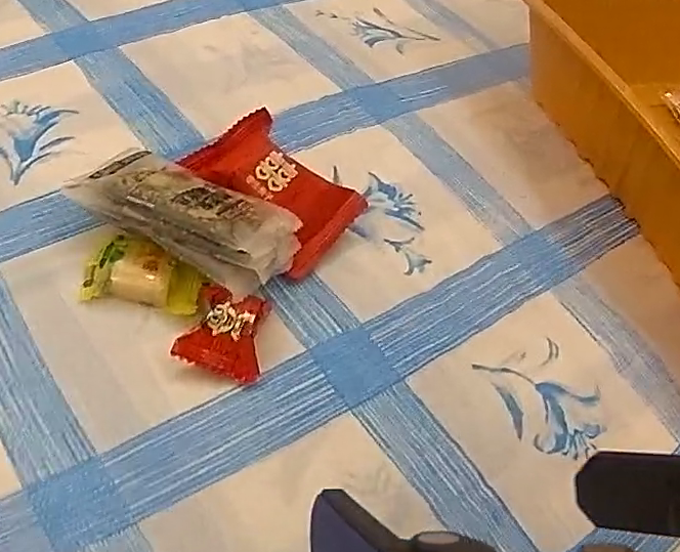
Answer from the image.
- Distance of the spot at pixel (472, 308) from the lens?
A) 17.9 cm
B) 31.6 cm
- B) 31.6 cm
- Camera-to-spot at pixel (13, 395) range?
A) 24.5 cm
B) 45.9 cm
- A) 24.5 cm
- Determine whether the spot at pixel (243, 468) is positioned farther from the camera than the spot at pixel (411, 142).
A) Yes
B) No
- B) No
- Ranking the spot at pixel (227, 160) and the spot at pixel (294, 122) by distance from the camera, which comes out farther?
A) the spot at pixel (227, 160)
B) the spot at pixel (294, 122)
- B) the spot at pixel (294, 122)
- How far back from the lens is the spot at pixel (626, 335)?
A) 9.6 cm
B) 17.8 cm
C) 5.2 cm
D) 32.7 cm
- D) 32.7 cm
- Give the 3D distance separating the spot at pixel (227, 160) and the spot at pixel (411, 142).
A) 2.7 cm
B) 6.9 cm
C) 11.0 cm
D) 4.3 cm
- C) 11.0 cm
